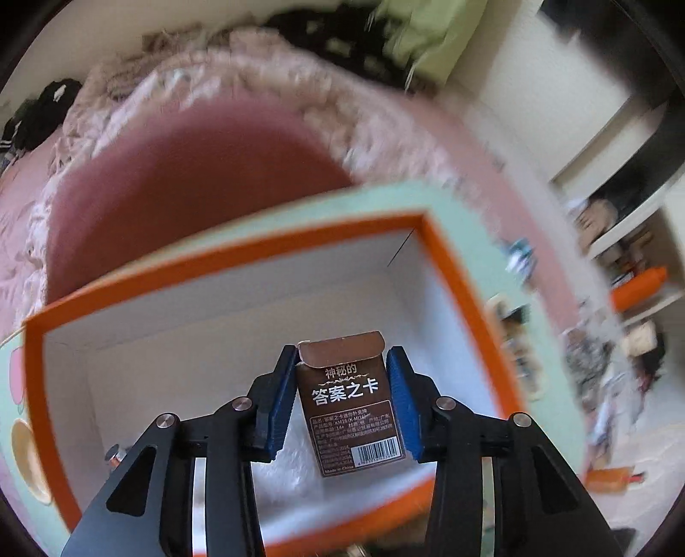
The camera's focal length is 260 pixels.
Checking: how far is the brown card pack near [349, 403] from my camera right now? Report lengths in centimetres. 9.2
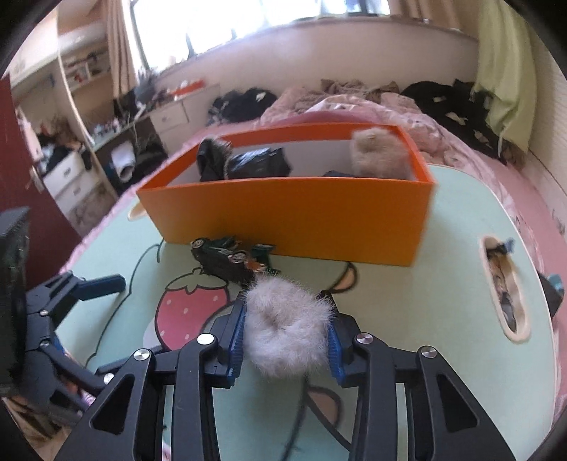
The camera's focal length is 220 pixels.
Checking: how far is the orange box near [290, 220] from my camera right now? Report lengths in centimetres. 13.8
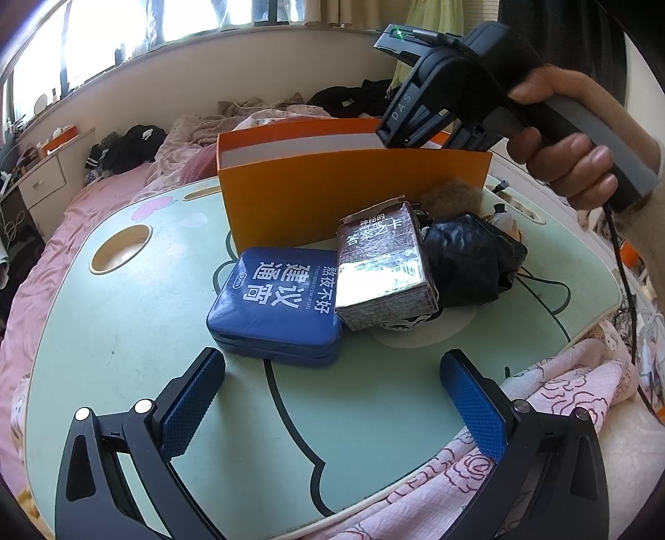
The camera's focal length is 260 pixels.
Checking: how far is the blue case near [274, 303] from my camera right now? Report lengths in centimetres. 11.7
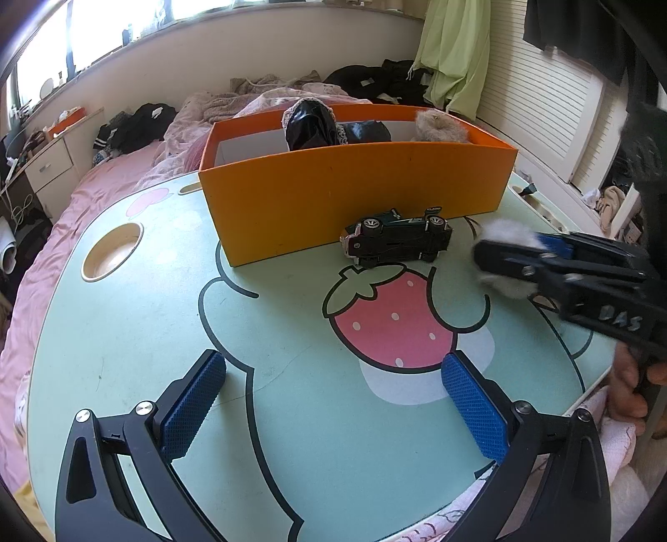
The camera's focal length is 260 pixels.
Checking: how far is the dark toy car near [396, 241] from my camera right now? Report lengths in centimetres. 14.7
